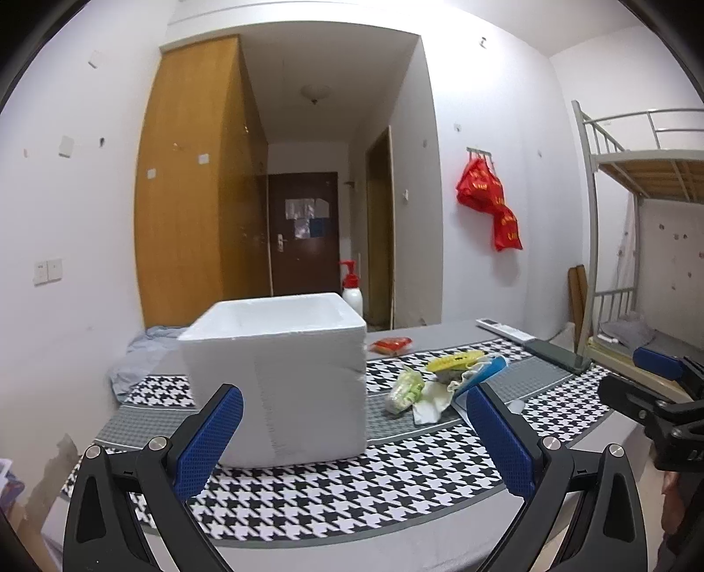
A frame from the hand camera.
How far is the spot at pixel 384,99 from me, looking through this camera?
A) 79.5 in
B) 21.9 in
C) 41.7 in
A)
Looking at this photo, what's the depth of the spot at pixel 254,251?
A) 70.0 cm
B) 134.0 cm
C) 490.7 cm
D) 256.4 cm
D)
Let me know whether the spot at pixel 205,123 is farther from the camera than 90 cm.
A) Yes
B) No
A)
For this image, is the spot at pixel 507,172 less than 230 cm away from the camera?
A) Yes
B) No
A)
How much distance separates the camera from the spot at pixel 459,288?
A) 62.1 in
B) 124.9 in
A)
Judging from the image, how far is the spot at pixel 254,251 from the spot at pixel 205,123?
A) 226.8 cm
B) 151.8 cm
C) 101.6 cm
B)
